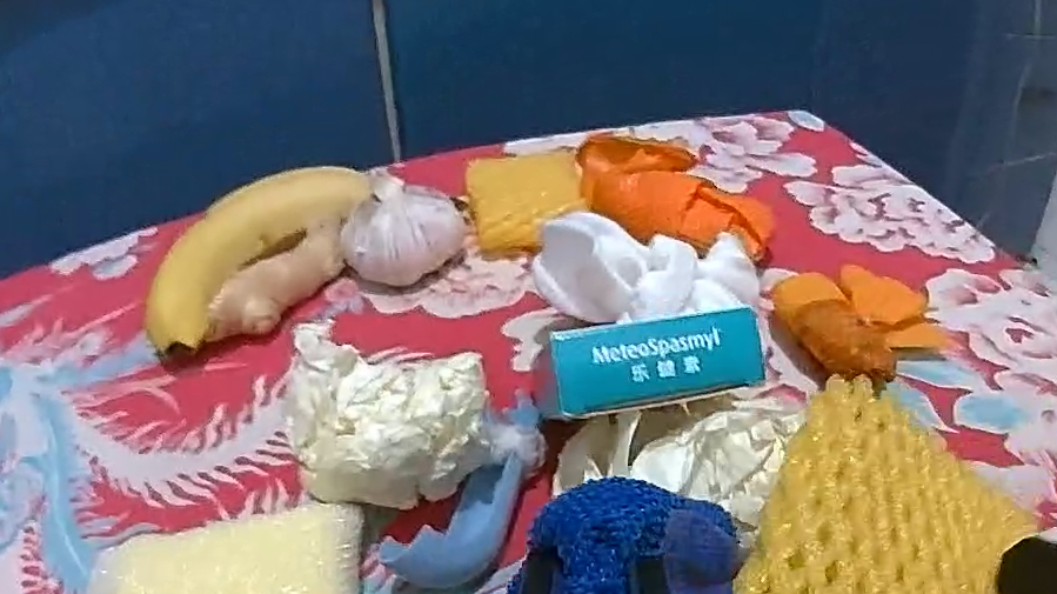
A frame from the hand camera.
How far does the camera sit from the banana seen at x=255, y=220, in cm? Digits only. 31.2
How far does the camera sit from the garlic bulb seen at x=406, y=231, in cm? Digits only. 29.1
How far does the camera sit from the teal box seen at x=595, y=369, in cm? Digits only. 16.2
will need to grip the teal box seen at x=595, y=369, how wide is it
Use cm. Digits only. 1.9
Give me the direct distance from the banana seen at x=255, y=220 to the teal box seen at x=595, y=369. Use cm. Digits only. 23.5
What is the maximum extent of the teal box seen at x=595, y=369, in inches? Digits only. 2.0
